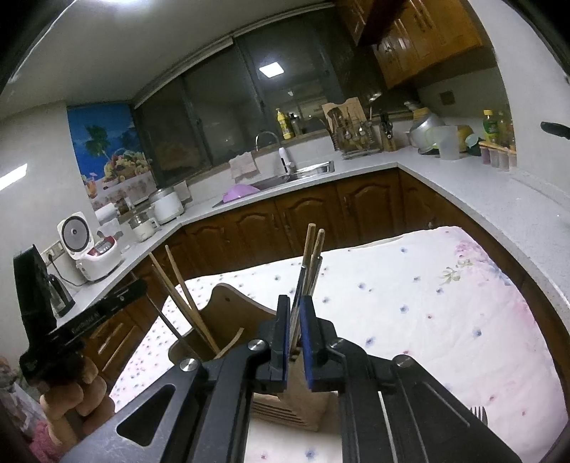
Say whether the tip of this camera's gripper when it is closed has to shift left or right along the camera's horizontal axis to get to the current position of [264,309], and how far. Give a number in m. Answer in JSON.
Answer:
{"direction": "left", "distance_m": 0.024}

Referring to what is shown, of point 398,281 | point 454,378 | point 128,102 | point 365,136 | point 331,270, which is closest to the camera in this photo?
point 454,378

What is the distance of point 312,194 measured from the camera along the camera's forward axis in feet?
3.84

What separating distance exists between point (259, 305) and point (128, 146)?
94.55 inches

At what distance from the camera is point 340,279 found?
0.43 meters

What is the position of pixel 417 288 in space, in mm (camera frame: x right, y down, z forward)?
(221, 76, 329)

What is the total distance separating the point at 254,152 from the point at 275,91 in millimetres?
576

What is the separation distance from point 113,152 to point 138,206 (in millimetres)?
618

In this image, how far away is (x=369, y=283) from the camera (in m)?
0.39

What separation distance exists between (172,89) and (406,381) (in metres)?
2.53

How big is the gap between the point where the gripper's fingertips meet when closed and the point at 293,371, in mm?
64

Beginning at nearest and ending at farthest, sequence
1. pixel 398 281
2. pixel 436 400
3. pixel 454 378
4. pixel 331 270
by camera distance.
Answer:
pixel 436 400 → pixel 454 378 → pixel 398 281 → pixel 331 270

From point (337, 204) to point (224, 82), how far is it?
1.54 m

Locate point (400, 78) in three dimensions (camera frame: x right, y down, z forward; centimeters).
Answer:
(70.3, -105.5, 96.0)

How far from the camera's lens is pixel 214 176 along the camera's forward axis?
70.59 inches

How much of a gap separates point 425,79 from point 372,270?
54.60 inches

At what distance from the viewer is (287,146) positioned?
1556 mm

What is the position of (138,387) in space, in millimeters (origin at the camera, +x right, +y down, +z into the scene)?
(-307, 290, 293)

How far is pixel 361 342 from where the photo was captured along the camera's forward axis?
286 mm

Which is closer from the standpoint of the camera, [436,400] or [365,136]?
[436,400]

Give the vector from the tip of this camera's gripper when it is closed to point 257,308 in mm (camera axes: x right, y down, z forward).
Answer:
(-29, 20, 60)

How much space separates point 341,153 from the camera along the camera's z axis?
1.50m

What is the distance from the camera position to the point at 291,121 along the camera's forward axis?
58.94 inches

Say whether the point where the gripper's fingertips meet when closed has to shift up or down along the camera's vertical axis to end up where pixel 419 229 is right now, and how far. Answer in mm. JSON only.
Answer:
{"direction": "up", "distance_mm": 107}

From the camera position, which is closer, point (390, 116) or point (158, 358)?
point (158, 358)

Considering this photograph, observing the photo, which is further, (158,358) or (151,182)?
(151,182)

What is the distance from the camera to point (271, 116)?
1.61m
